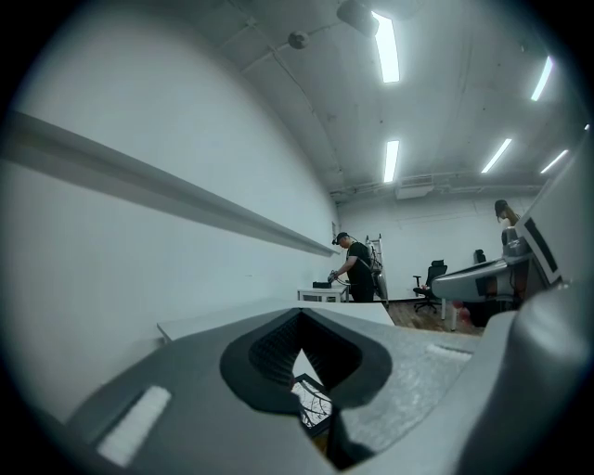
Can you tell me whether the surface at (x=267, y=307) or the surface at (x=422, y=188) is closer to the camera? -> surface at (x=267, y=307)
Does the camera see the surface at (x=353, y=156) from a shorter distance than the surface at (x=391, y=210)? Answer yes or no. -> yes
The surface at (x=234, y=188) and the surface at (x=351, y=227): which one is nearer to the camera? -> surface at (x=234, y=188)
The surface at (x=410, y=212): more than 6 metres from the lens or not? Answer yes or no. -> no
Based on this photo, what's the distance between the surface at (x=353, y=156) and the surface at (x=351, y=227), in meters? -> 1.91
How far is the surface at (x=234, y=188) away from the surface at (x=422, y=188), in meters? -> 3.87
